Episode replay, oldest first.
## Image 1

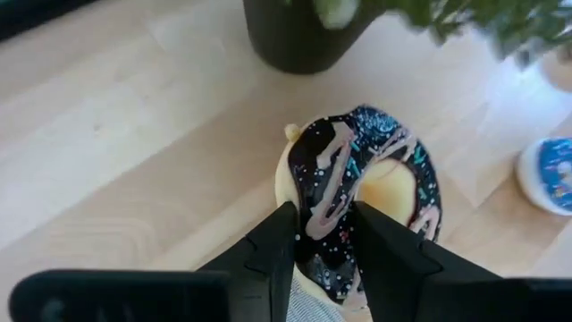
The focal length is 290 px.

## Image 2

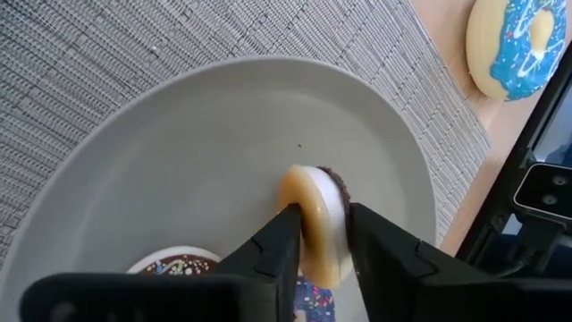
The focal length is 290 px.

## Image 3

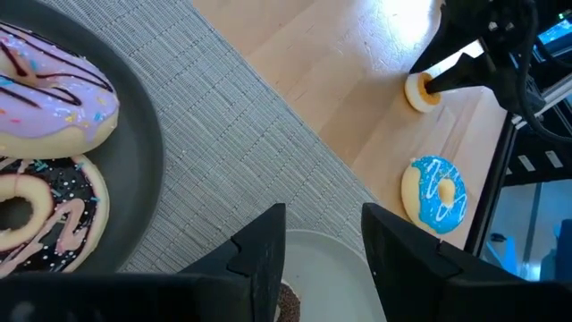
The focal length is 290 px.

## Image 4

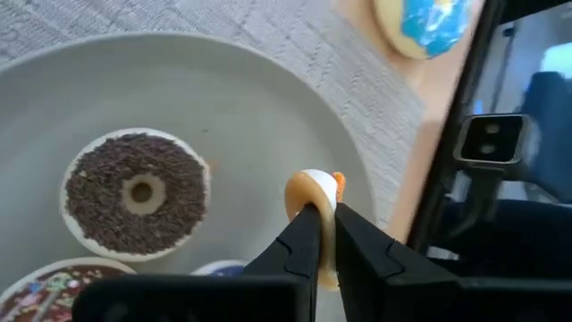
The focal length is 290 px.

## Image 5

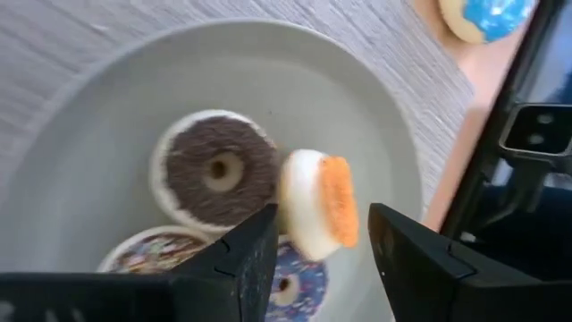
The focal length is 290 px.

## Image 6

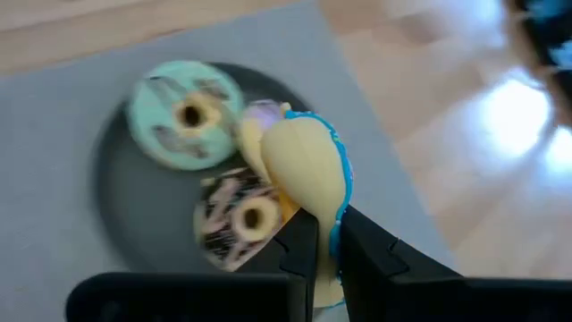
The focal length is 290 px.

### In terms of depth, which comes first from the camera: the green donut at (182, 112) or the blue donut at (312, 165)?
the blue donut

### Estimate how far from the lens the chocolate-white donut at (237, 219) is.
~21.5 cm

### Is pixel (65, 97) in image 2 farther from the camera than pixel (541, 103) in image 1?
no

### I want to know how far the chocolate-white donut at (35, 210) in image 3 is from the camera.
~14.1 cm

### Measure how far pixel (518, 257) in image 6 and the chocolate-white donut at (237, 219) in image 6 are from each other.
~38.5 cm

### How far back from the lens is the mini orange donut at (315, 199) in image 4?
~10.2 cm

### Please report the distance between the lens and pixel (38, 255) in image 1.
~13.4 cm

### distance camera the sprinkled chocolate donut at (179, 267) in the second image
~10.6 cm

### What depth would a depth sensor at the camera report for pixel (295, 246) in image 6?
~6.9 cm

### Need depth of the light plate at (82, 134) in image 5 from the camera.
~9.8 cm

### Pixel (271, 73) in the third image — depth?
~26.3 cm

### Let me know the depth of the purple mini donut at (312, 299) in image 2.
~13.5 cm

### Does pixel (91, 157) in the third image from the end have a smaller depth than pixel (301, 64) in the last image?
yes

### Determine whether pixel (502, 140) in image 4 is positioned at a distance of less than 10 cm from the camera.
no

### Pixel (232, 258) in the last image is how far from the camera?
~20.7 cm

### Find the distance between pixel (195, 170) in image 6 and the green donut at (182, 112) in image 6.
~4.8 cm

